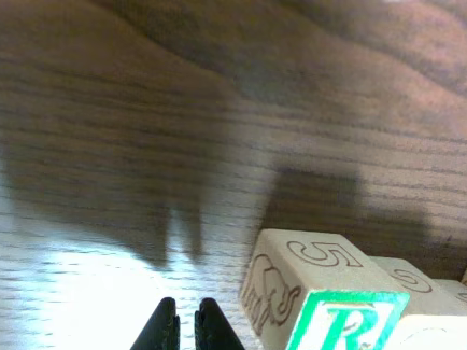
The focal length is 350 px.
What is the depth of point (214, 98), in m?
0.089
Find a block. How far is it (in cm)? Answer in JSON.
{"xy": [324, 302], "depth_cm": 8.2}
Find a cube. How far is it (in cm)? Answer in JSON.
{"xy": [438, 324], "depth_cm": 9.5}
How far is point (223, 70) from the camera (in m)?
0.087
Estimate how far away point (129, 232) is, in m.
0.099
